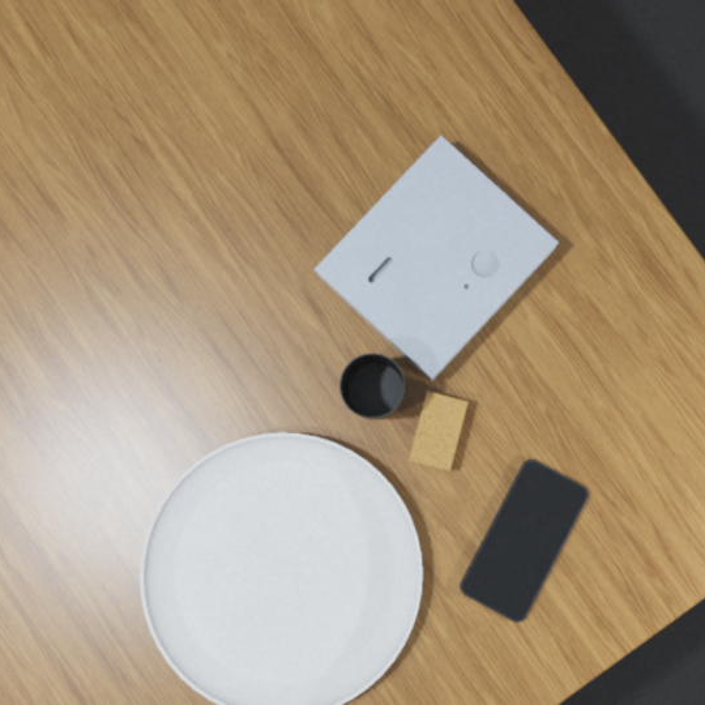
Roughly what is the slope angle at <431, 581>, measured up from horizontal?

0 deg

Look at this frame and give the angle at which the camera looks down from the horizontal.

84 deg

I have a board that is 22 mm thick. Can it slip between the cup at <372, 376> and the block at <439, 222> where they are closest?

nope

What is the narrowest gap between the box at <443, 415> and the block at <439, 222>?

11 mm

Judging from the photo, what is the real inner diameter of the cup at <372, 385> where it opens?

57 mm

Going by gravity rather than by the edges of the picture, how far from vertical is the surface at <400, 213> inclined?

90 deg

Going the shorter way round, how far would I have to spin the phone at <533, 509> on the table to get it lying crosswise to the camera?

62 deg

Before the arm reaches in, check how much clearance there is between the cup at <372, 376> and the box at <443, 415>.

19 mm

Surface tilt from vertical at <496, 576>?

90 deg

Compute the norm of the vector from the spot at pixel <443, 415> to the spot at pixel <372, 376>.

81 mm

